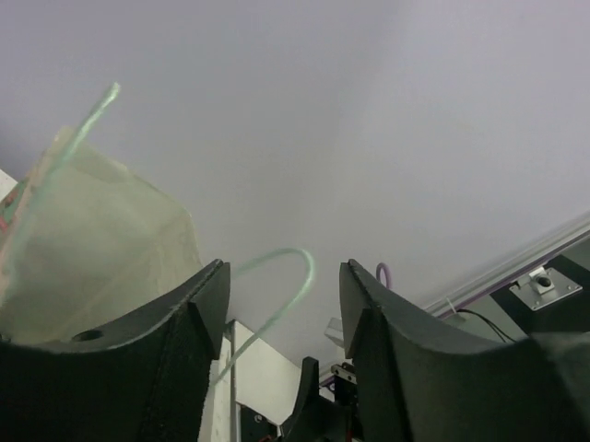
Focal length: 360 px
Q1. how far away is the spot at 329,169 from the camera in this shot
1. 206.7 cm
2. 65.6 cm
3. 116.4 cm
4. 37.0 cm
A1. 2. 65.6 cm

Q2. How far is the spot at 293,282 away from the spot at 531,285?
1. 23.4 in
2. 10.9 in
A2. 1. 23.4 in

